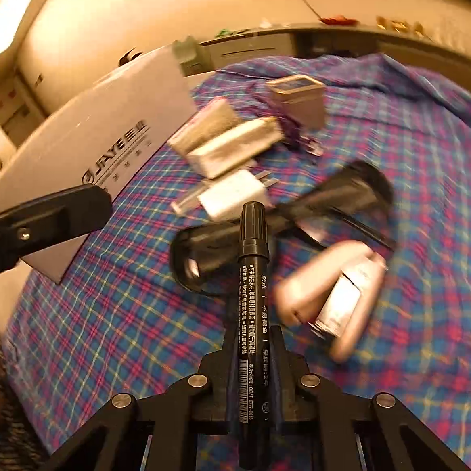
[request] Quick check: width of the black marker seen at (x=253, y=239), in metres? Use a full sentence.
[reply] The true width of the black marker seen at (x=253, y=239) is 0.013 m.
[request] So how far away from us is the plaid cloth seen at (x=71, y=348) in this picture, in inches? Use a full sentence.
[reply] The estimated depth of the plaid cloth seen at (x=71, y=348) from the camera is 6.4 in.
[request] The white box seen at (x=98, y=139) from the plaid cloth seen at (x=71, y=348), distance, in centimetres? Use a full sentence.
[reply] Going straight from the white box seen at (x=98, y=139) to the plaid cloth seen at (x=71, y=348) covers 20.8 cm.
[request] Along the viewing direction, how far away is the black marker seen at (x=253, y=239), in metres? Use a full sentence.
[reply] The black marker seen at (x=253, y=239) lies at roughly 0.123 m from the camera.
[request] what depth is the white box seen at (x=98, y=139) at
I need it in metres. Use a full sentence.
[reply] Seen from the camera, the white box seen at (x=98, y=139) lies at a depth of 0.199 m.
